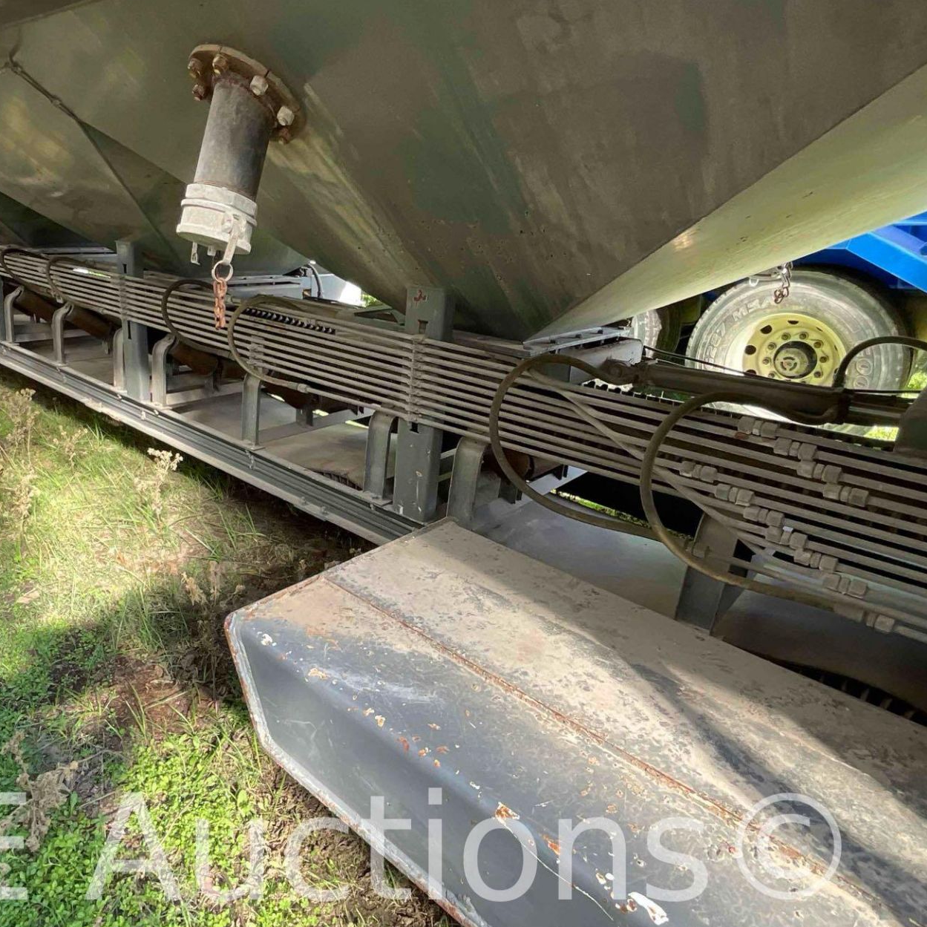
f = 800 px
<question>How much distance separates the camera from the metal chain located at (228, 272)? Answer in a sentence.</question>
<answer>I'd estimate 5.6 feet.</answer>
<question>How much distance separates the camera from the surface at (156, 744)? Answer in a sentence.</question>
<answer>I'd estimate 6.0 feet.</answer>
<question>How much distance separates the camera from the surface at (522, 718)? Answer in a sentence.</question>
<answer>I'd estimate 3.8 feet.</answer>
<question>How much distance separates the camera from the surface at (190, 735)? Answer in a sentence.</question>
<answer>I'd estimate 6.1 feet.</answer>
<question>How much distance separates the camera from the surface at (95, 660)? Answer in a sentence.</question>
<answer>I'd estimate 6.8 feet.</answer>
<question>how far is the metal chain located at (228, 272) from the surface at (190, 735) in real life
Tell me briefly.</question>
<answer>Around 3.5 feet, point to point.</answer>
